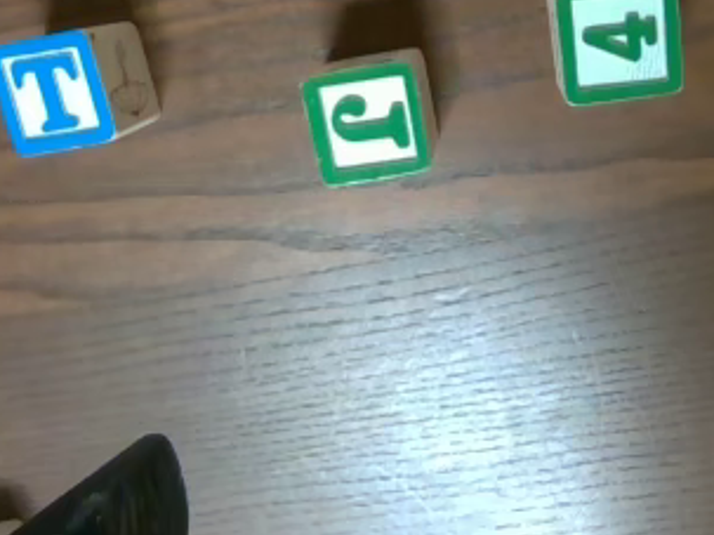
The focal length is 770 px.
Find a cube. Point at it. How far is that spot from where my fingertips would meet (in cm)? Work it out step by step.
Where the fingertips would meet: at (450, 483), depth ≈ 9.5 cm
Cube: at (74, 88), depth ≈ 20.2 cm
Forward = object depth - fingertip depth = 20.2 - 9.5 = 10.7 cm
Right of the fingertips ≈ -10.0 cm
Down from the fingertips ≈ -6.5 cm
Total distance = sqrt(forward^2 + right^2 + down^2) = sqrt(10.7^2 + (-10.0)^2 + (-6.5)^2) = 16.0 cm
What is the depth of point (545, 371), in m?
0.253
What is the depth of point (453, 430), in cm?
26.1
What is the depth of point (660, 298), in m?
0.243
